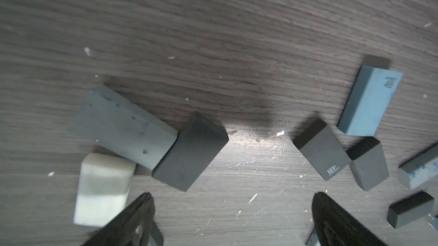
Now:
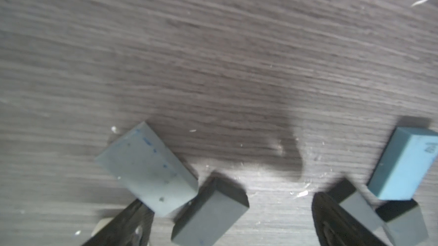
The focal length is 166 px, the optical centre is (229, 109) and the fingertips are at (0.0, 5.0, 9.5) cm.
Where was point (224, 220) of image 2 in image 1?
[205, 153]
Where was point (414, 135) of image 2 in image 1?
[375, 69]
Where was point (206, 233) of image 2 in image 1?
[187, 168]
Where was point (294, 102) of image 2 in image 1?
[269, 32]
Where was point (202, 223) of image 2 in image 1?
[182, 156]
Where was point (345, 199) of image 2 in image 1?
[317, 133]
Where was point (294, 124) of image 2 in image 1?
[270, 57]
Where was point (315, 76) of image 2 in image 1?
[288, 5]
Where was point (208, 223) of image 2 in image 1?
[188, 156]
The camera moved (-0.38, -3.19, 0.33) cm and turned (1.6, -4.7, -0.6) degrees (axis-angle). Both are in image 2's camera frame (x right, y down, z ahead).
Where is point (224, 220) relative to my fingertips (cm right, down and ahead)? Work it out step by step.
Same point in image 1: (205, 153)
Lens distortion: small
With the camera's turn undone = (205, 153) rotated by (-1.6, 4.7, 0.6) degrees = (218, 157)
Shift in y = 157 − 220 = -63 px
Pixels from centre = 157 − 109 = 48 px
Depth = (focal length × move down − pixels from centre × move ahead) / shift = (166 × (-3.19) − 48 × 0.33) / (-63) = (-529.54 − 15.84) / (-63) = -545.38 / (-63) = 8.7 cm
Right of the camera ≈ -0.2 cm
Down from the camera ≈ 5.5 cm
Offset = (right, down, depth) − fingertips = (-0.2, 5.5, 8.7) − (0.0, 5.0, 9.5) = (-0.2, 0.5, -0.8) cm
Would the fingertips close on that exact spot? yes
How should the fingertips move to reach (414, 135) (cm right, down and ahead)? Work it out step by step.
Same point in image 1: (375, 69)
Lens distortion: small
With the camera's turn undone = (375, 69) rotated by (-1.6, 4.7, 0.6) degrees = (400, 73)
Shift in y = 73 − 135 = -62 px
Pixels from centre = 73 − 109 = -36 px
Depth = (focal length × move down − pixels from centre × move ahead) / shift = (166 × (-3.19) − (-36) × 0.33) / (-62) = (-529.54 − (-11.88)) / (-62) = -517.66 / (-62) = 8.3 cm
Right of the camera = (x − centre x) × depth / focal length = (414 − 229) × 8.3 / 166 = 9.3 cm
Down from the camera = (y − centre y) × depth / focal length = (135 − 109) × 8.3 / 166 = 1.3 cm
Offset = (right, down, depth) − fingertips = (9.3, 1.3, 8.3) − (0.0, 5.0, 9.5) = (9.3, -3.7, -1.2) cm
Would the fingertips close on that exact spot? no
